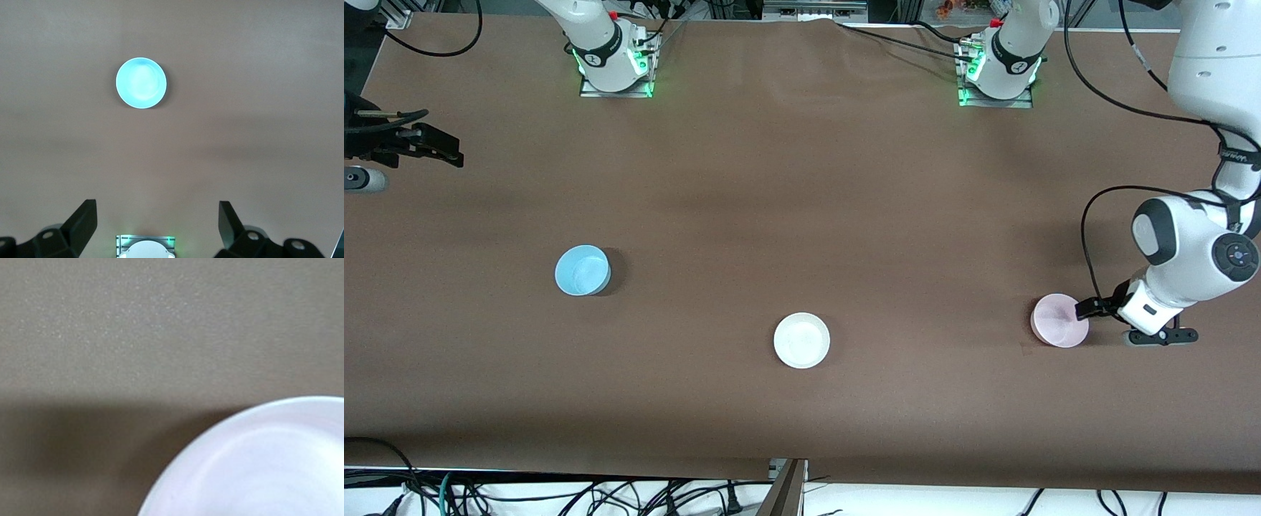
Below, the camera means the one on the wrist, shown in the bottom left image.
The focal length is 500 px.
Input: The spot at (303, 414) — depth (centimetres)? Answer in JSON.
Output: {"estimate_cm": 19.3}
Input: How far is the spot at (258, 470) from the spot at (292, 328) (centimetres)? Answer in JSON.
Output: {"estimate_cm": 5.9}
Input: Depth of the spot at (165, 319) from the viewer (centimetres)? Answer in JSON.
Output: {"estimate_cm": 20.2}
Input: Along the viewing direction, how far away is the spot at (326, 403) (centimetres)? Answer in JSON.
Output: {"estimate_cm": 17.6}
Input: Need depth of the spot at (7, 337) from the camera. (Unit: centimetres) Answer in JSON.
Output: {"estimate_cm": 19.5}
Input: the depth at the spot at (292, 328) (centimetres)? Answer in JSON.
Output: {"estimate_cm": 20.8}
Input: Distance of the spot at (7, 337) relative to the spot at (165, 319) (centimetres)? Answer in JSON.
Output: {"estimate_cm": 6.4}
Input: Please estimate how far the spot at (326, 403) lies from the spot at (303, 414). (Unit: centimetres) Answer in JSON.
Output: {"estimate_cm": 1.8}
